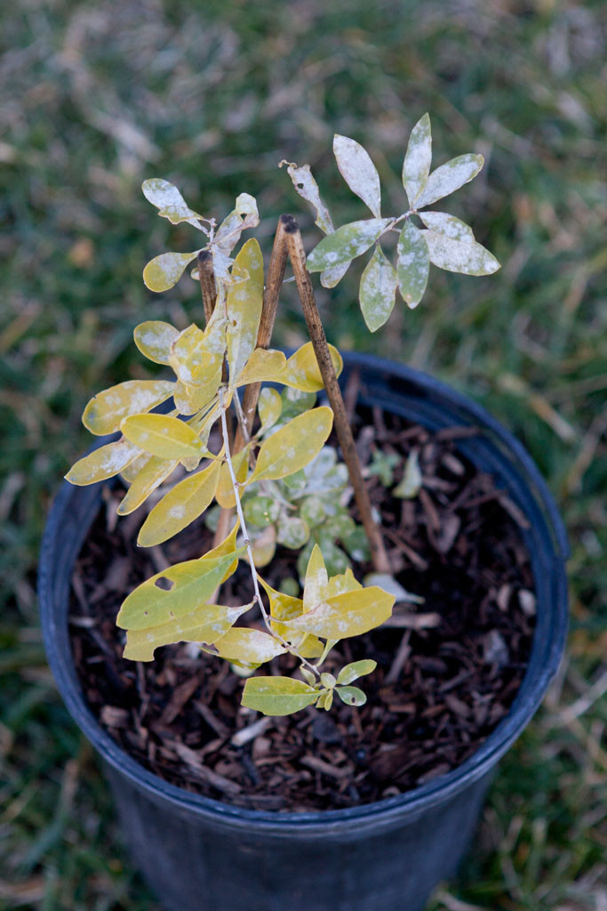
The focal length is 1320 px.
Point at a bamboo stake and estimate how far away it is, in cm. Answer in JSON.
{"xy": [334, 396], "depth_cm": 42.5}
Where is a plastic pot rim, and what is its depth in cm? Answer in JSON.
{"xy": [384, 805], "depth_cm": 43.5}
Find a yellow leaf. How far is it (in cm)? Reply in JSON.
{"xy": [243, 307], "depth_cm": 38.9}
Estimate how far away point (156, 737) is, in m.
0.488
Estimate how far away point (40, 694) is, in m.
0.630
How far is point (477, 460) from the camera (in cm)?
55.2
